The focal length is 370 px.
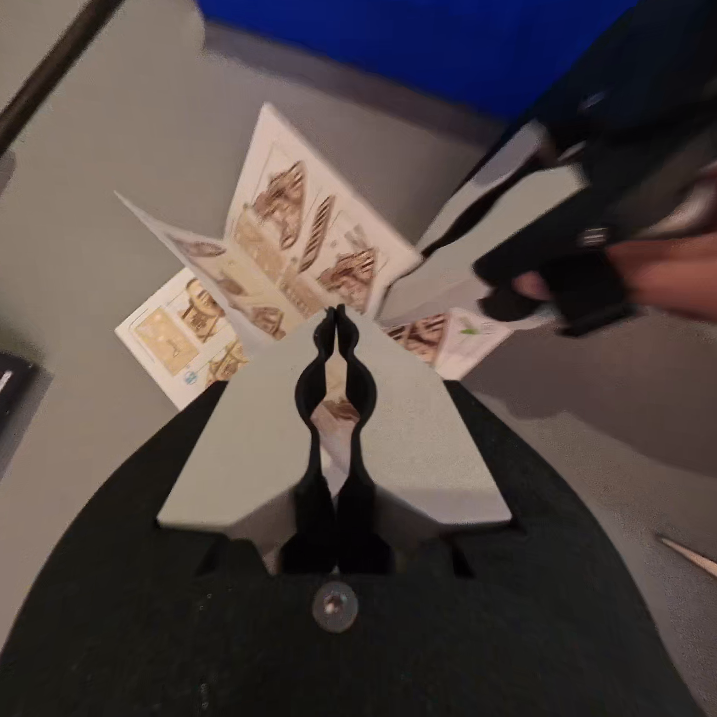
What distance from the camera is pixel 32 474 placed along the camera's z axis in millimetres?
207

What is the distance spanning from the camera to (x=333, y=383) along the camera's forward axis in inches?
8.22

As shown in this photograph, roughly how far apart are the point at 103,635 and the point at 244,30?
1.185ft

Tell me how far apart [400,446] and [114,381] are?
21.1 centimetres

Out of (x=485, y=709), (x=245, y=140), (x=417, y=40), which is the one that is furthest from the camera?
(x=245, y=140)

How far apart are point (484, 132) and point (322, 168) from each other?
150 mm

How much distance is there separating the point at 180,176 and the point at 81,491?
0.682 feet

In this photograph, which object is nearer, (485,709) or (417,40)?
(485,709)

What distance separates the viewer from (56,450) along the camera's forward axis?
0.210 m

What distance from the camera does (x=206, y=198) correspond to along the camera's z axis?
242 mm

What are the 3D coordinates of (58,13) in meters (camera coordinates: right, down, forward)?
(-0.230, -0.264, 0.265)

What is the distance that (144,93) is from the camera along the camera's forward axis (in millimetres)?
255

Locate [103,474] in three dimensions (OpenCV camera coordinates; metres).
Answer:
(-0.149, 0.068, 0.209)

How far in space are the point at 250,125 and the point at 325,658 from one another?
0.980 ft

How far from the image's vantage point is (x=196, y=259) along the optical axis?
21.2 centimetres

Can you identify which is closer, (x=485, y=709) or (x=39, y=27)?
(x=485, y=709)

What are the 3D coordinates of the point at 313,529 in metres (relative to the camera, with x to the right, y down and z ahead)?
(-0.026, 0.096, 0.208)

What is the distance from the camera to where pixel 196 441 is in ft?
0.257

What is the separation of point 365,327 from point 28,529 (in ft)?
0.764

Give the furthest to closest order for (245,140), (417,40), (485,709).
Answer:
(245,140) > (417,40) > (485,709)

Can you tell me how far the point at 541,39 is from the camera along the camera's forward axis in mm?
199

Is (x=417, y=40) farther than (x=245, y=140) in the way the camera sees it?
No

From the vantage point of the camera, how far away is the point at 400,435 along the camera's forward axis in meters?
0.082
